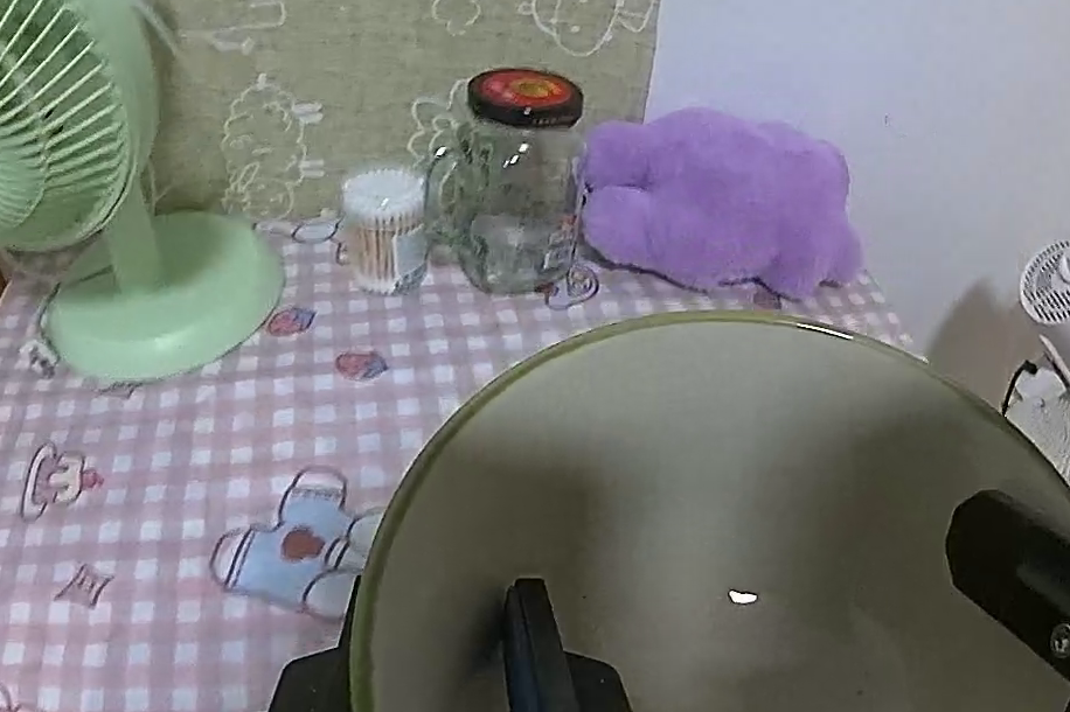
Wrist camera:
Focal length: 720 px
Look at the large olive-green bowl near column 730, row 530. Is the purple plush toy near column 730, row 203 closer to the camera than that, or farther?
=> Farther
I need the cotton-swab tub near column 382, row 232 at the green desk fan near column 6, row 145. Do I move it left or right in the picture?
=> Left
In the image, going from the green desk fan near column 6, row 145 to the large olive-green bowl near column 730, row 530, is the direction up or down?
=> Down
